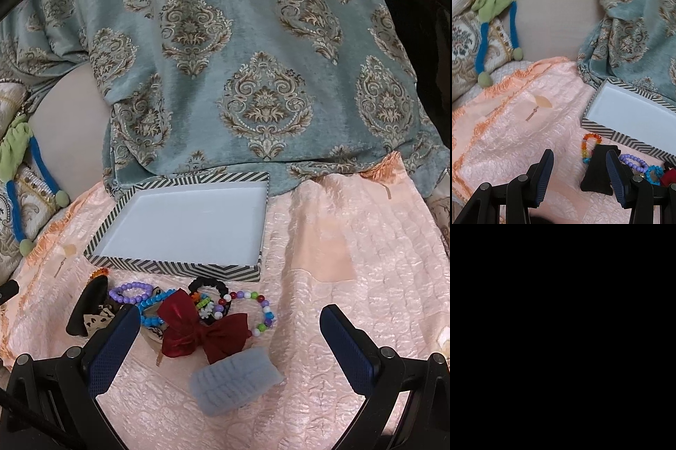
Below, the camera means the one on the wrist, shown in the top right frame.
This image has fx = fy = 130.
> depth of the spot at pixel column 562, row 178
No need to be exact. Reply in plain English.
9 inches from the camera.
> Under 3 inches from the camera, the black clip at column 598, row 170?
No.
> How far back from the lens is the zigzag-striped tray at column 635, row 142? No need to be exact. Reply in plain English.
Roughly 10 inches from the viewpoint.
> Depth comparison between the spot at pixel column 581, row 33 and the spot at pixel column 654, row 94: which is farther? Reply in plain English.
The spot at pixel column 581, row 33 is further.
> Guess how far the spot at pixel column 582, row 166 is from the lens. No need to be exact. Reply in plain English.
Close to 10 inches.
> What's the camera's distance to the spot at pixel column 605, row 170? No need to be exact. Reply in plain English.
Approximately 8 inches.
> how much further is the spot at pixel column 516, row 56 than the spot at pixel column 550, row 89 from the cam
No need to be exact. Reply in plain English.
Close to 9 inches.
